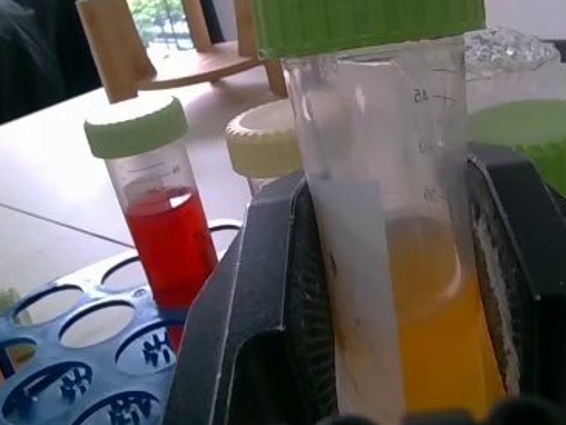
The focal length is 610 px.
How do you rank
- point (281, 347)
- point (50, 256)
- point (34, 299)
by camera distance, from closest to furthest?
1. point (281, 347)
2. point (34, 299)
3. point (50, 256)

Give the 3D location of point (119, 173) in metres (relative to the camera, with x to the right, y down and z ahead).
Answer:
(-0.056, -0.014, 0.215)

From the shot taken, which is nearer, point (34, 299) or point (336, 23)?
point (336, 23)

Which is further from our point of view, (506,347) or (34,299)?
(34,299)

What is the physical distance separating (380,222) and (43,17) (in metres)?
1.10

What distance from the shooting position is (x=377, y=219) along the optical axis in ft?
0.28

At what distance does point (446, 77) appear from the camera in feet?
0.27

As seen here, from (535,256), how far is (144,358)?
163mm

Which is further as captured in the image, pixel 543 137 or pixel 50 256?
pixel 50 256

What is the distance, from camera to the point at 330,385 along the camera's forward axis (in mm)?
79

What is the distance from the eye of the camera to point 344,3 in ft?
0.24

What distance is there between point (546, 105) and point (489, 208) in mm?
69

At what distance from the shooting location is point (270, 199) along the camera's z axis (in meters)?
0.09

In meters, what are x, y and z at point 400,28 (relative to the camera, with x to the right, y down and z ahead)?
(0.015, -0.023, 0.075)

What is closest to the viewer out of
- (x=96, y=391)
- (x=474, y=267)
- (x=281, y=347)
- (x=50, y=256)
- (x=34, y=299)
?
(x=281, y=347)

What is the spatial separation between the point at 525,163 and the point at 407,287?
25mm

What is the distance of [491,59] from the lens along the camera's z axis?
0.41 metres

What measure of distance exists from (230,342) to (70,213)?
1.429 feet

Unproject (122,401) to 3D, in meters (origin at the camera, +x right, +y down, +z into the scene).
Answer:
(-0.047, 0.055, 0.188)

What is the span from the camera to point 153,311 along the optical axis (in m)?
0.23

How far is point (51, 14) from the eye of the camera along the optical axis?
1.04m

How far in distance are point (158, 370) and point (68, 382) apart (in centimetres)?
2.8

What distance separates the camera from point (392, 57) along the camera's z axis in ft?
0.26
